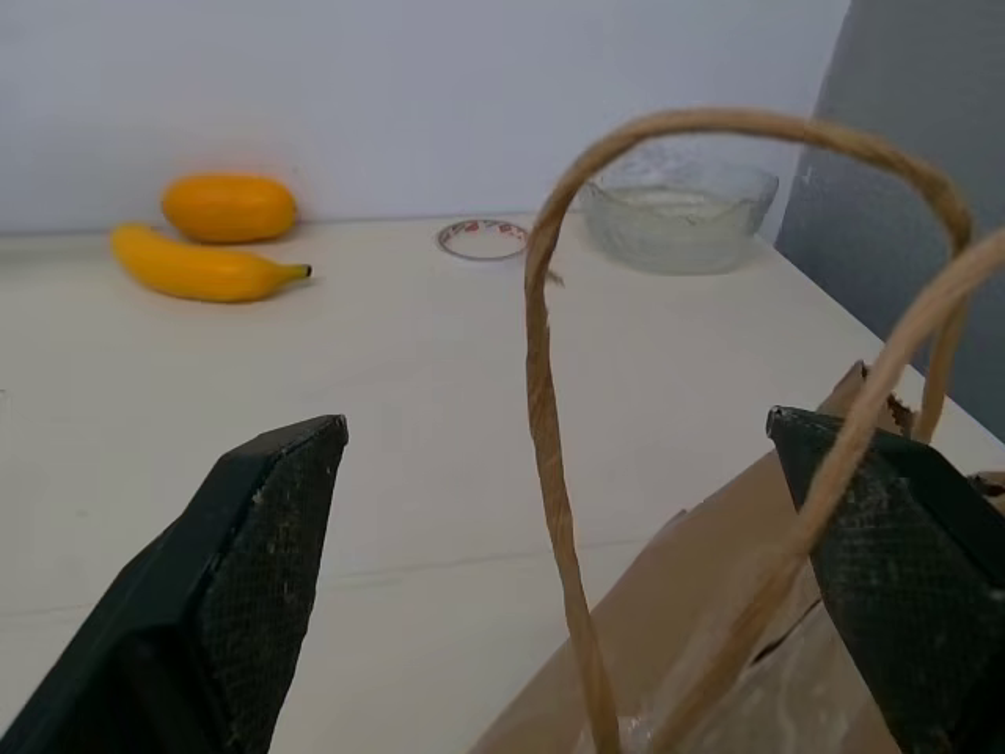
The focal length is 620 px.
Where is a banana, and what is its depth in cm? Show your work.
Location: (186, 270)
Edges: (200, 299), (212, 247)
Size in the image = sqrt((212 - 200)^2 + (299 - 247)^2) = 53 px
Physical size ≈ 4.2 cm
Distance = focal length * physical size / size in the image = 620 * 4.2 / 53 = 49.1 cm
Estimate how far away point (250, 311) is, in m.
0.461
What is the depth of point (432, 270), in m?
0.525
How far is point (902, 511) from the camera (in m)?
0.070
